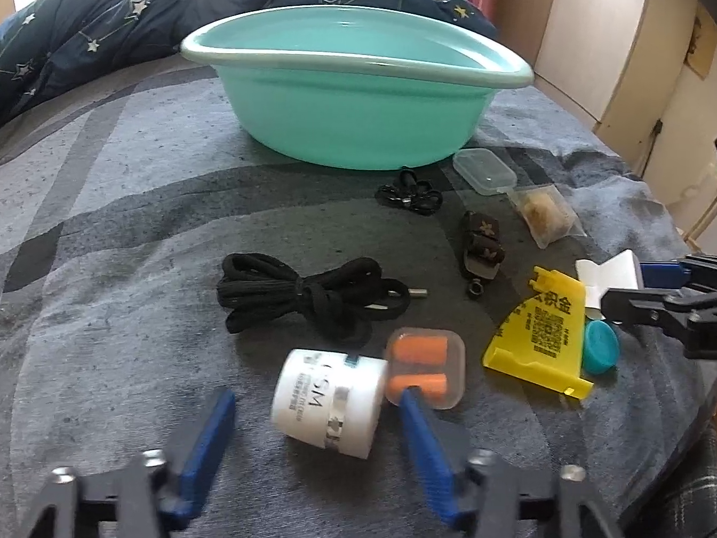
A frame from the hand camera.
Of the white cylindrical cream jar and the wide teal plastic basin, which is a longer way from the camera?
The wide teal plastic basin
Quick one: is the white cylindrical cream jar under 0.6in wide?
No
